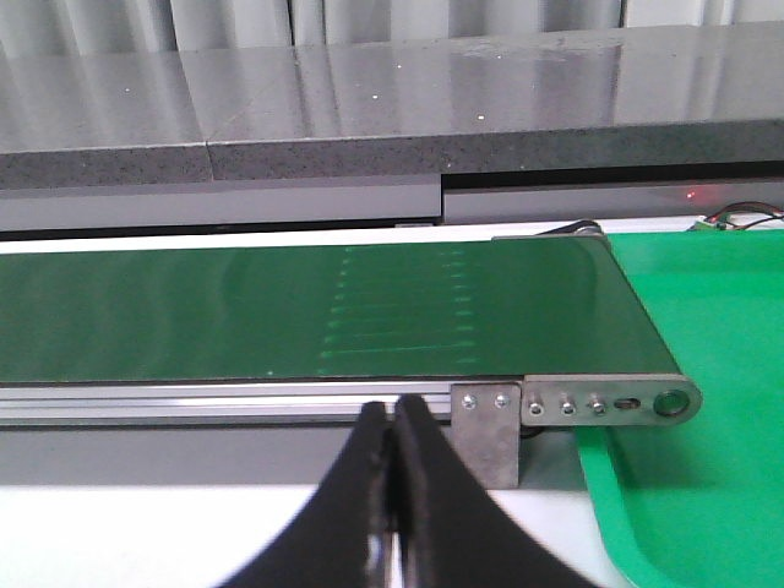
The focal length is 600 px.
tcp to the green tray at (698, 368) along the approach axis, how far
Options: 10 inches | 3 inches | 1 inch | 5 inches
10 inches
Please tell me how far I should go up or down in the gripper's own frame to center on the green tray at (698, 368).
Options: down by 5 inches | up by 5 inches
down by 5 inches
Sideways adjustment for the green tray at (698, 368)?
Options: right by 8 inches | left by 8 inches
right by 8 inches
